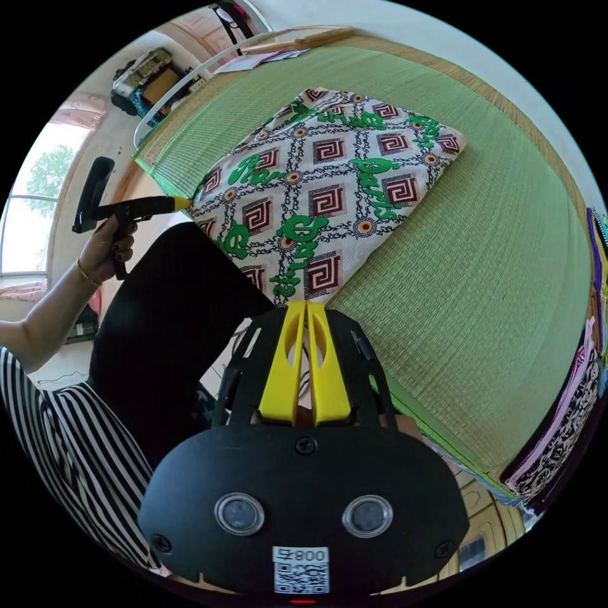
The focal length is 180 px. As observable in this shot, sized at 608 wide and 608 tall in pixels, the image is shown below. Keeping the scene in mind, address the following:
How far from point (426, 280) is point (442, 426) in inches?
10.27

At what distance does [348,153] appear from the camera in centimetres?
24.1

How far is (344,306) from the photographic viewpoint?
25.7 centimetres

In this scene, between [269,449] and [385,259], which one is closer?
[269,449]

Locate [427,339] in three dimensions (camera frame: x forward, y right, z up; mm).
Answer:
(231, 184, -44)

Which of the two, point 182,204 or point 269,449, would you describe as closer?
point 269,449

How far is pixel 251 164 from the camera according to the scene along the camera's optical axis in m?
0.264

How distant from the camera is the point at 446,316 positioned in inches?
8.76

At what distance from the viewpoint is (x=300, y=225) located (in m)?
0.263

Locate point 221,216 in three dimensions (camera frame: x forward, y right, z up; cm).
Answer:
(28.4, -15.6, 17.3)

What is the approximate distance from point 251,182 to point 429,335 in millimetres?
394

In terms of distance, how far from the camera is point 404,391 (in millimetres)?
239

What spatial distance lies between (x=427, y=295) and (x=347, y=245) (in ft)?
0.464

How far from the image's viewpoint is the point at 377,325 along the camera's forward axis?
0.812 feet

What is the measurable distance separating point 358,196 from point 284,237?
13.7 cm

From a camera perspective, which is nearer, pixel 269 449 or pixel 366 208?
pixel 269 449

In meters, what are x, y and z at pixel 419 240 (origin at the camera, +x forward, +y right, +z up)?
(0.228, 0.174, 0.106)

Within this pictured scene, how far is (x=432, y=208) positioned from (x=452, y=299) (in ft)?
0.497

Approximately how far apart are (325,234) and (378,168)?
15.4cm

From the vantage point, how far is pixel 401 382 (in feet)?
0.787

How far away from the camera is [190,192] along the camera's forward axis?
322 millimetres
